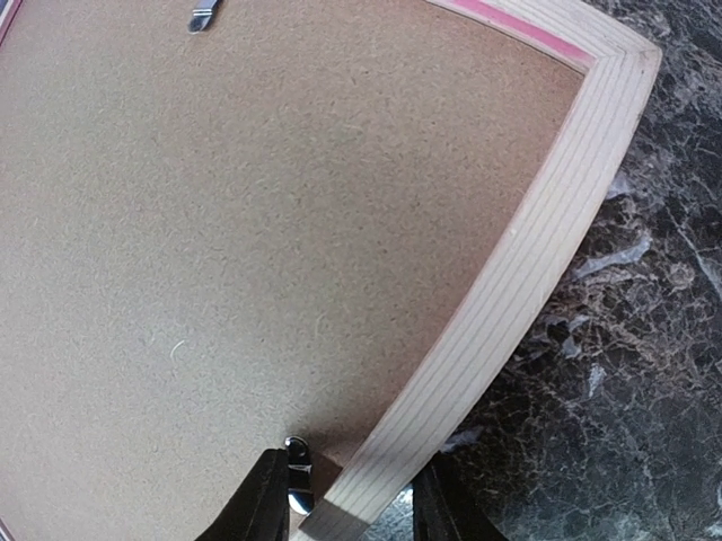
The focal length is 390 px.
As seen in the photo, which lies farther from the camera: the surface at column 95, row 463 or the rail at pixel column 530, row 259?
The surface at column 95, row 463
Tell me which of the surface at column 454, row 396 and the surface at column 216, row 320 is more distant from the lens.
The surface at column 216, row 320
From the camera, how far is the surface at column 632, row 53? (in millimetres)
~69 mm
